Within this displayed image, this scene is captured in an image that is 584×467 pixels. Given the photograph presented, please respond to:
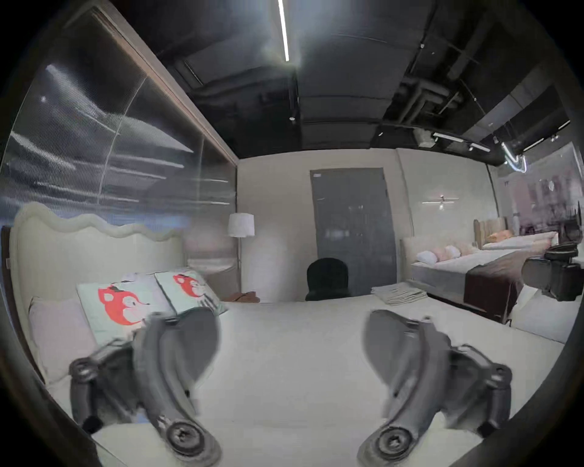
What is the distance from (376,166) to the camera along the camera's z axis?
2889 mm

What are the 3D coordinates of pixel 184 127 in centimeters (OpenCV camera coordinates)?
(-122.5, -119.2, 146.3)

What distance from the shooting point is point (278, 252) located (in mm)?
2829

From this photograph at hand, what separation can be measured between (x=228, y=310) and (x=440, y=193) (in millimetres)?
4159

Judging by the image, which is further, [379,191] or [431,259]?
[379,191]

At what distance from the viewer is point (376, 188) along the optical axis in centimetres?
285.5

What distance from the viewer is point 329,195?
2.899 meters

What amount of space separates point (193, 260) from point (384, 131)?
13.458 ft

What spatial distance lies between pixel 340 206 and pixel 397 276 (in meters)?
1.644

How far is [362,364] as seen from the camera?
0.434m

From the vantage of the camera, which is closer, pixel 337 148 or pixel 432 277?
pixel 432 277

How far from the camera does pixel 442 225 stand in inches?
103.66

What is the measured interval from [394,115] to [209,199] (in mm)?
3952

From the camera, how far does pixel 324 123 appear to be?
2.285 meters

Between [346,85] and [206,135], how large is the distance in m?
1.946

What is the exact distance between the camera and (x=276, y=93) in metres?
2.381

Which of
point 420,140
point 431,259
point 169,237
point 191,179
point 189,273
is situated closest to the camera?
point 189,273

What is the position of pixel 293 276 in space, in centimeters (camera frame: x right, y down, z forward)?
(0.8, 70.5, 277.3)

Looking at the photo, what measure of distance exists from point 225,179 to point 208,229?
1.028 metres

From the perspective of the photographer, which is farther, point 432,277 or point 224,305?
point 432,277

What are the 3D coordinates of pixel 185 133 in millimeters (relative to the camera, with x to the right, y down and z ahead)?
(-1213, -1132, 1498)

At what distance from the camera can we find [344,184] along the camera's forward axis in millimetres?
2902

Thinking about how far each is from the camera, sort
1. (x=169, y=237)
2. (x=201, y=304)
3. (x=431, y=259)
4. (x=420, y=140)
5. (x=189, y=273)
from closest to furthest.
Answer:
(x=201, y=304), (x=189, y=273), (x=169, y=237), (x=431, y=259), (x=420, y=140)
